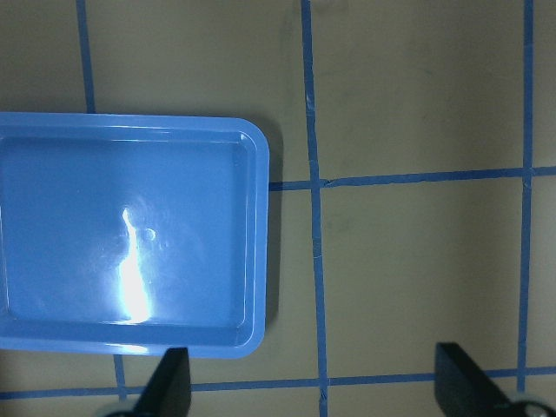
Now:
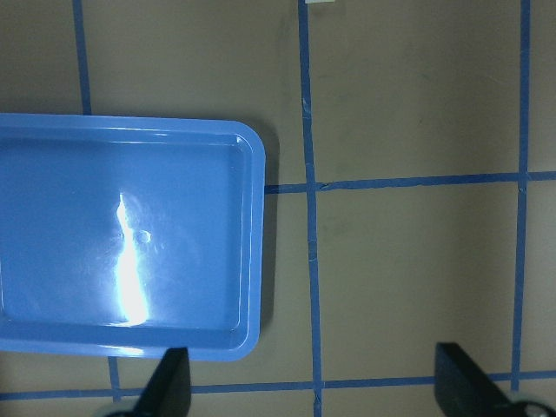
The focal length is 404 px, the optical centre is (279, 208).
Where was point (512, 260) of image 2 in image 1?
[517, 255]
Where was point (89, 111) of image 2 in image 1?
[93, 109]
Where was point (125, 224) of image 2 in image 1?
[130, 222]
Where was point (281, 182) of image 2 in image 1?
[285, 179]
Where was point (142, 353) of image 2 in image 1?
[147, 350]
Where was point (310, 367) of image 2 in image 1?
[315, 365]
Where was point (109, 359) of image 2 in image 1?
[114, 356]
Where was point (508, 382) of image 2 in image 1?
[514, 378]
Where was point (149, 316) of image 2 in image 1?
[154, 314]
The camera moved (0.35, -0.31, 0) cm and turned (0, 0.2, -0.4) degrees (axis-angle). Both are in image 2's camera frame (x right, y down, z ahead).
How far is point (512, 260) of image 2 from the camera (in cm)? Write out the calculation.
Same point in image 1: (517, 255)
Lens distortion: small
With the camera's turn undone = (517, 255) rotated by (0, -0.2, 0.4) degrees = (515, 257)
Shift in x = 515 - 512 = 3 px, too small to triangulate
Estimated depth ≈ 46.4 cm
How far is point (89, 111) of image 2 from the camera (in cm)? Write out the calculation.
Same point in image 1: (93, 109)
Lens distortion: small
With the camera's turn undone = (93, 109) rotated by (0, -0.2, 0.4) degrees = (92, 108)
Shift in x = 92 - 89 = 3 px, too small to triangulate
Estimated depth ≈ 45.0 cm
